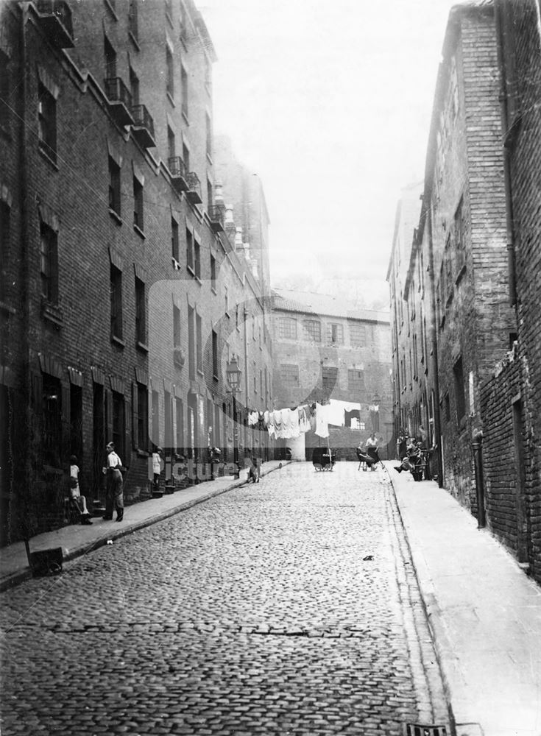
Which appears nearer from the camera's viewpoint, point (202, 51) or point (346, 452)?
point (202, 51)

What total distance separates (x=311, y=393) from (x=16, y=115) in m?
45.8

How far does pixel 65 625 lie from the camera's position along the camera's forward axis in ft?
25.0

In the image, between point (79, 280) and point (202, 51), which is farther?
point (202, 51)

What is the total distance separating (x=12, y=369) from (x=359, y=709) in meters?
9.66

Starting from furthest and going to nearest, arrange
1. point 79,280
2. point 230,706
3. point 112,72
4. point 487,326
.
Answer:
point 112,72, point 79,280, point 487,326, point 230,706

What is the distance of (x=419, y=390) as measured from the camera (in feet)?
104

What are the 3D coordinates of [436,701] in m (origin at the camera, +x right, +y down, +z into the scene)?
(1.03, 2.09, 5.30)

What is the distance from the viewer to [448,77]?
15.6 metres

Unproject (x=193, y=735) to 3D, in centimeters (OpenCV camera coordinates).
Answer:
(-43, 204, 470)

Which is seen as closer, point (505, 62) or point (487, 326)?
point (505, 62)

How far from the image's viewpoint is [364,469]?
111 feet

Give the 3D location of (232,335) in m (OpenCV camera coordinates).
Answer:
(-1.63, -1.39, 36.06)

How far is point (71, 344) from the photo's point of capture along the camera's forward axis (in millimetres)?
16312

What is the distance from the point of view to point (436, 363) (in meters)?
22.7

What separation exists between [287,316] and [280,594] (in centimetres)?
5143

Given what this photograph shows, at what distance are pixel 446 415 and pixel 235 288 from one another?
20123mm

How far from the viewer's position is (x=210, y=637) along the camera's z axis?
7055 mm

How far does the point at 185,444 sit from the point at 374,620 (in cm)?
1905

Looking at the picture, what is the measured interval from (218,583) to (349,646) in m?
3.19

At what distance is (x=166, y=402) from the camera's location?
24.4 metres

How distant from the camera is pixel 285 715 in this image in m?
5.03

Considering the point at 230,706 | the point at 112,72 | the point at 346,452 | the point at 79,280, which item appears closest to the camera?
the point at 230,706
